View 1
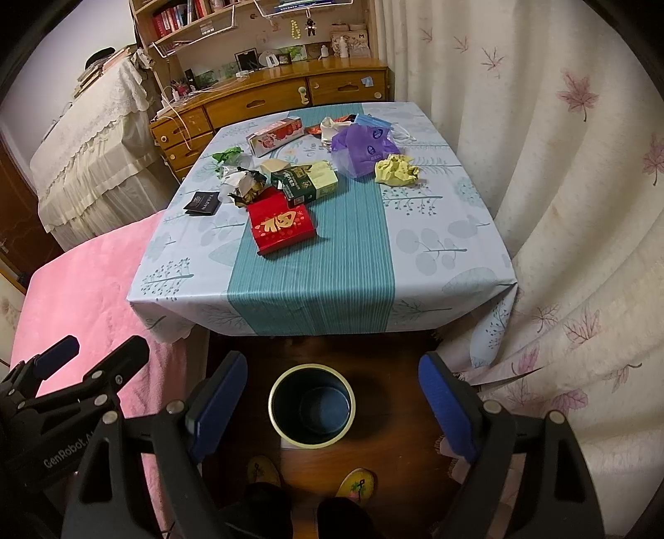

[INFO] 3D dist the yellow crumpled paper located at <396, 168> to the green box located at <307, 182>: 15cm
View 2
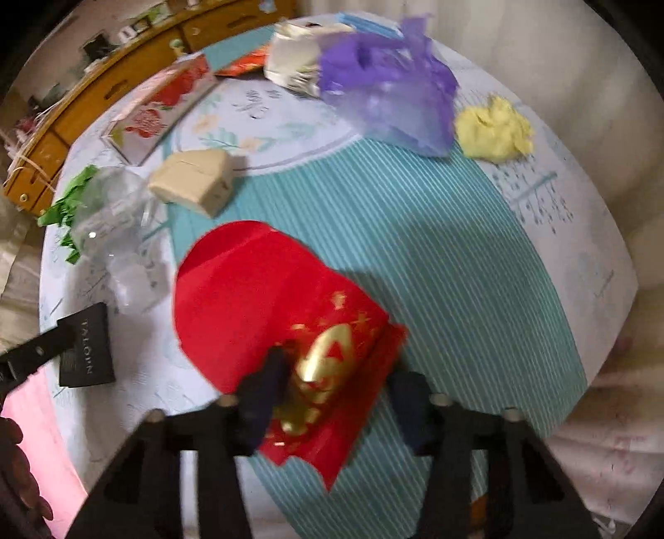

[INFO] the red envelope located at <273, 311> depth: 12cm
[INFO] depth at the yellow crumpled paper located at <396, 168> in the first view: 38cm
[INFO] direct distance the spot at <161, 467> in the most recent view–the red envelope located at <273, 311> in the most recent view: 9cm
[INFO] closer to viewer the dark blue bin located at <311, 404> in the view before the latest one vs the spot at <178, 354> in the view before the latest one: the spot at <178, 354> in the view before the latest one
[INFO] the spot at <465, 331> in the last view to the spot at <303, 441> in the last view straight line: 10cm
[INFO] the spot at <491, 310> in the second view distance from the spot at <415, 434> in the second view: 10cm
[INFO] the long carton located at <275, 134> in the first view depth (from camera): 50cm
